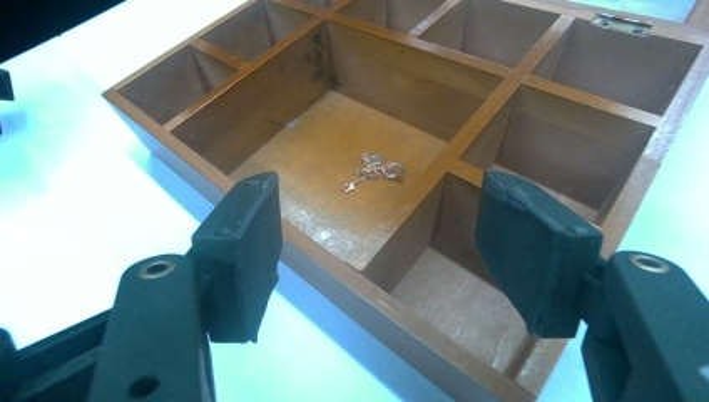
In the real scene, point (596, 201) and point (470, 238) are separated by 74 mm, point to point.
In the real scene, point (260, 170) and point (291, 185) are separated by 26 mm, point to point.
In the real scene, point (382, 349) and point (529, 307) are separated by 91 mm, point to point.
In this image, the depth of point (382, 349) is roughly 159 mm.
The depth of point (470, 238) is 167 mm.
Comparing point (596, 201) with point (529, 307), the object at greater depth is point (596, 201).
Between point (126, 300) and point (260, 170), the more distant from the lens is point (260, 170).
